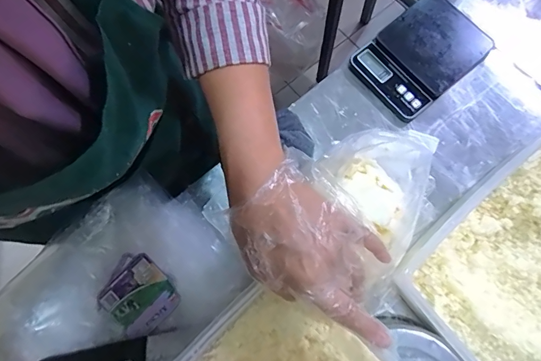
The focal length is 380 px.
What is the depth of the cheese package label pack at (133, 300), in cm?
46.9
